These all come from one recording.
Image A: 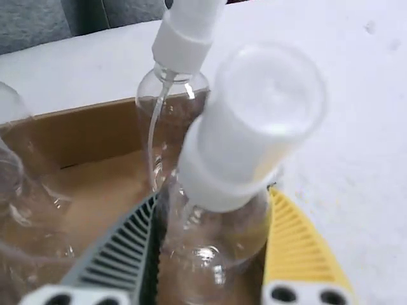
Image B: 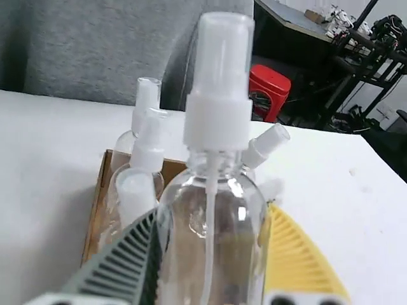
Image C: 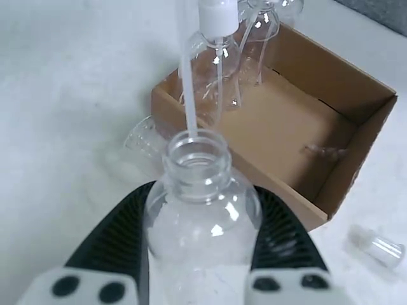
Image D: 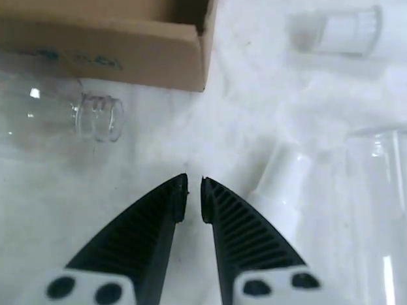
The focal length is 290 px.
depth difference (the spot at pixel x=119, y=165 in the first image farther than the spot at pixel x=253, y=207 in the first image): 139 mm
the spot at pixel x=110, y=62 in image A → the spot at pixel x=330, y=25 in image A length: 340 mm
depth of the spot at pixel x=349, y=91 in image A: 339 mm
